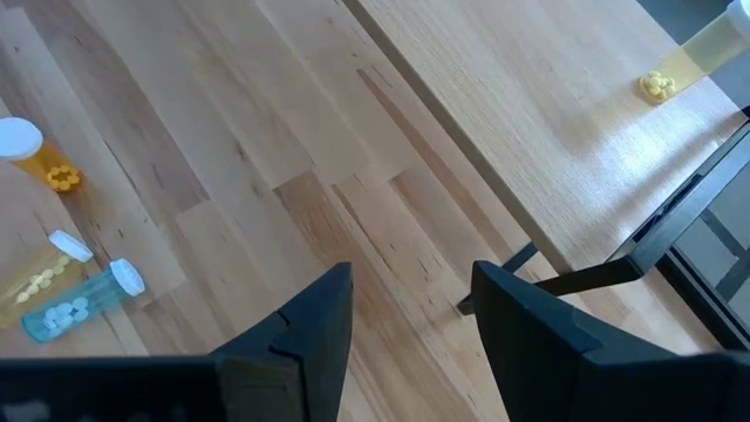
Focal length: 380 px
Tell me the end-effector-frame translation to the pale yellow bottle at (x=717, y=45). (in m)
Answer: 0.170 to the right, then 0.069 up, then 0.127 forward
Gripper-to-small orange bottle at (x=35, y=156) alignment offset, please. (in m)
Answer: 0.236 to the left, then 0.004 up
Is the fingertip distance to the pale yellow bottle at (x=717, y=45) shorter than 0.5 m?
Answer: yes
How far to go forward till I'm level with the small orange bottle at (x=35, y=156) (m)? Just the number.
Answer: 0.145
